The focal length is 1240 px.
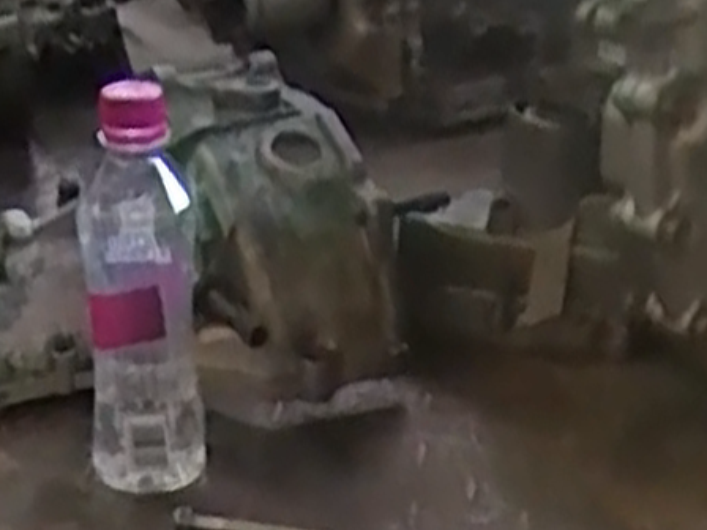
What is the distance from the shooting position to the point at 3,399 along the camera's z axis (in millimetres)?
662

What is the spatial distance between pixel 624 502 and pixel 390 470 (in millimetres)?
116

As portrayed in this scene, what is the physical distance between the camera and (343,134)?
0.708 metres

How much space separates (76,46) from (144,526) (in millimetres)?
664

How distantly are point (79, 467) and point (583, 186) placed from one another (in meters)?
0.336

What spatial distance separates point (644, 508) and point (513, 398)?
0.118m

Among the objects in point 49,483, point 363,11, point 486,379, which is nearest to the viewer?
point 49,483

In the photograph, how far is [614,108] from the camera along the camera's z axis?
62.5cm

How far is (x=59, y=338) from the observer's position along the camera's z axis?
680 millimetres

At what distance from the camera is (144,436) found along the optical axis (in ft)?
1.955

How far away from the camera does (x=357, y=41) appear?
1077 mm

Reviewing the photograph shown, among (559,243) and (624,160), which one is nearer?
(624,160)

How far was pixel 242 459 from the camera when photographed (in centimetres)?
64.2

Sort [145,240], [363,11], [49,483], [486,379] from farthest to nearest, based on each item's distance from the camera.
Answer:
1. [363,11]
2. [486,379]
3. [49,483]
4. [145,240]

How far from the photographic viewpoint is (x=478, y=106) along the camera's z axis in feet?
3.575

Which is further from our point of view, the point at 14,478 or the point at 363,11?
the point at 363,11

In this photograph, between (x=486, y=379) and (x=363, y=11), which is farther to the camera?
(x=363, y=11)

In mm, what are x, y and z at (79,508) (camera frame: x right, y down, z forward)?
(-133, 119, 602)

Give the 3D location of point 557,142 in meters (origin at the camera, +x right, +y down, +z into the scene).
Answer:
(0.121, -0.073, 0.746)

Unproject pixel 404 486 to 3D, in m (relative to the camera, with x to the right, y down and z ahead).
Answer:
(0.025, 0.111, 0.625)

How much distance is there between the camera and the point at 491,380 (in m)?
0.729

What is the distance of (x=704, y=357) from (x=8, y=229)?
0.385m

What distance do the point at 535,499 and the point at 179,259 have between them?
217 millimetres
